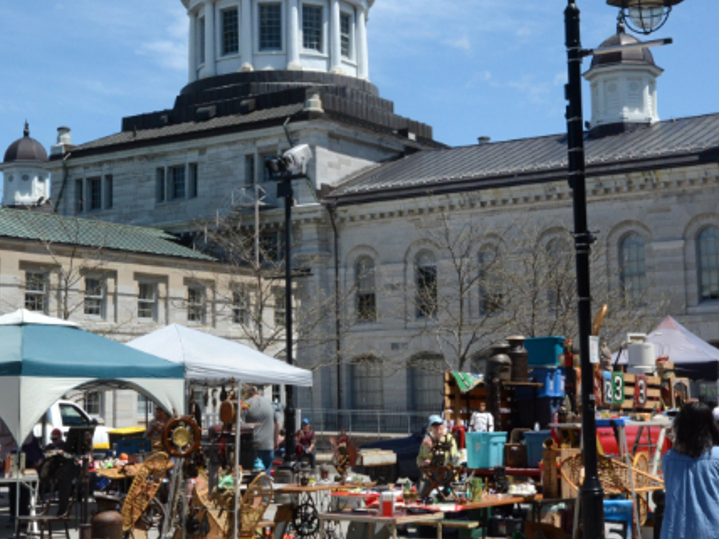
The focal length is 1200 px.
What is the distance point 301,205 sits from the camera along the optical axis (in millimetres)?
48280

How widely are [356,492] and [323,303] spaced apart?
110 feet

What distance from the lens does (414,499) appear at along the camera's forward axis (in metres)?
12.7

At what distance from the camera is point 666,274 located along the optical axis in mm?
40636

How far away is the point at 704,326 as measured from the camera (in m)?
39.7

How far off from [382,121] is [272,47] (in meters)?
6.66

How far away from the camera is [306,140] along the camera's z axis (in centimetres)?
4850

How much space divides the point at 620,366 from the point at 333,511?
5.62 meters

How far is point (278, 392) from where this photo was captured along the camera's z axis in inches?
1830

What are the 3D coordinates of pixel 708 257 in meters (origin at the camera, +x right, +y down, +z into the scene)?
(11.65, -0.40, 40.35)

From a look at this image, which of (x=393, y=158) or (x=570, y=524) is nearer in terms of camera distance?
(x=570, y=524)

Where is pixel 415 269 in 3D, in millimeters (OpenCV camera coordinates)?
(2167, -8, 46395)

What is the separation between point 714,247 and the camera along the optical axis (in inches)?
1583

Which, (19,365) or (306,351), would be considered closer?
(19,365)

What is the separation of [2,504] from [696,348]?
541 inches

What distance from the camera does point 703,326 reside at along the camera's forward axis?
39.7 m

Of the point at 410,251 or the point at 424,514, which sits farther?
the point at 410,251

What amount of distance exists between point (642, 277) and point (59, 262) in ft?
65.2

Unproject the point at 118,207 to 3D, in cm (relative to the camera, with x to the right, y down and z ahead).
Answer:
(-1097, -283, 5440)

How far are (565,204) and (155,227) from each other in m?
18.4

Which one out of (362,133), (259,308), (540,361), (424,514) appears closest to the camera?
(424,514)

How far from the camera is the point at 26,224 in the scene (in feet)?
137

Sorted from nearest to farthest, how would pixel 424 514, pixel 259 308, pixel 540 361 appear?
pixel 424 514
pixel 540 361
pixel 259 308
